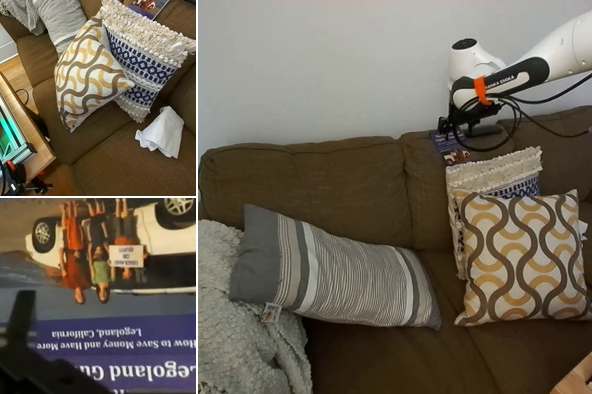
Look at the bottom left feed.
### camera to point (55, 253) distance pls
About 0.274 meters

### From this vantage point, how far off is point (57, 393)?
About 0.087 meters

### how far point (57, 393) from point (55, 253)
About 0.195 meters

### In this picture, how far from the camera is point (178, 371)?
About 0.272 meters

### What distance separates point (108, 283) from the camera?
About 0.270 meters

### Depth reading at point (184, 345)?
About 0.267 meters

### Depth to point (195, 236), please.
About 0.255 meters

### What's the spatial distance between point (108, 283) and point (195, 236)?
About 0.066 meters

